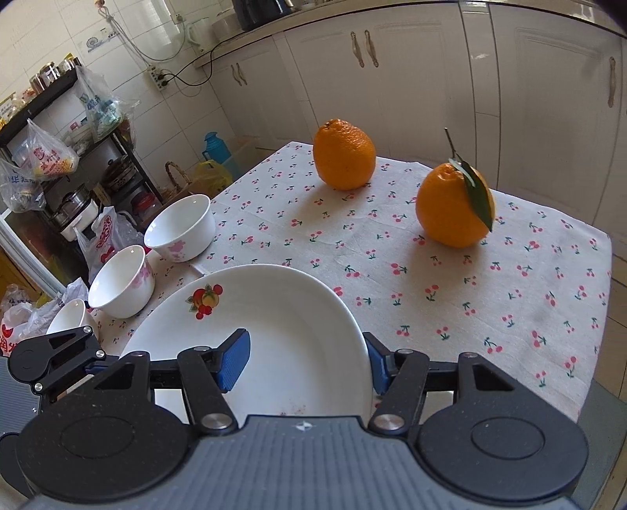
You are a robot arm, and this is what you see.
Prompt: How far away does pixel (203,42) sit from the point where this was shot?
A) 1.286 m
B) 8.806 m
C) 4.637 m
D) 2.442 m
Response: A

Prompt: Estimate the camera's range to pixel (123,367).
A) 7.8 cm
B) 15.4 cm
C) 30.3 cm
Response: A

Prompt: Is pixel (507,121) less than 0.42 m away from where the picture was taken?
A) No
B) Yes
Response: A

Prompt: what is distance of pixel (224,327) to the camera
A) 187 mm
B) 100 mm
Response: A

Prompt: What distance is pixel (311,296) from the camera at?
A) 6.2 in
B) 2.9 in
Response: A

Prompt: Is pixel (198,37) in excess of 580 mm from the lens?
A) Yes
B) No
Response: A

